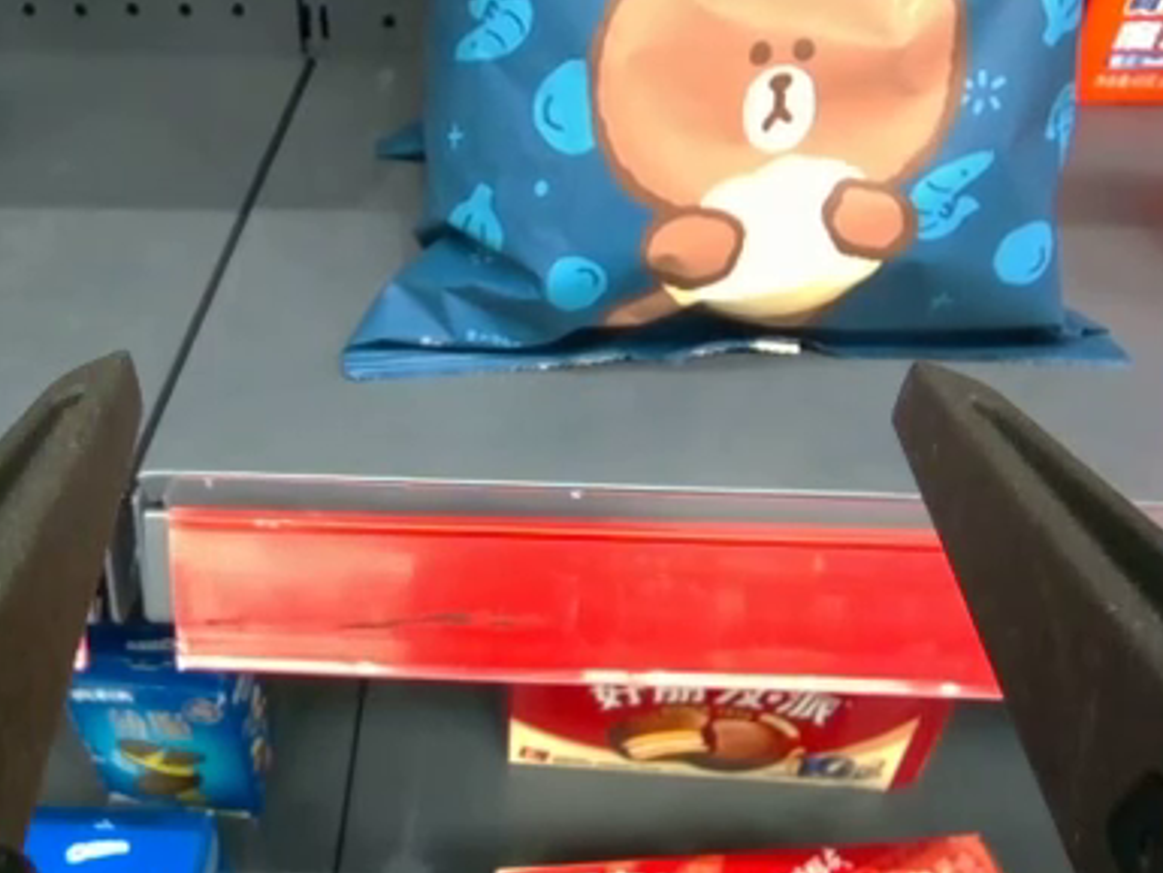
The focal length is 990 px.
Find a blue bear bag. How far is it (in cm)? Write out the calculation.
Pixel: (762, 122)
Endpoints: (424, 126), (1073, 126)
Size in the image = 1073 - 424 = 649 px
True size ≈ 16.0 cm
Depth = focal length * true size / size in the image = 990 * 16.0 / 649 = 24.4 cm
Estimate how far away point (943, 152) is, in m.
0.229
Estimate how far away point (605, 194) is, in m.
0.233
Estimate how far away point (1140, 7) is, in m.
0.380
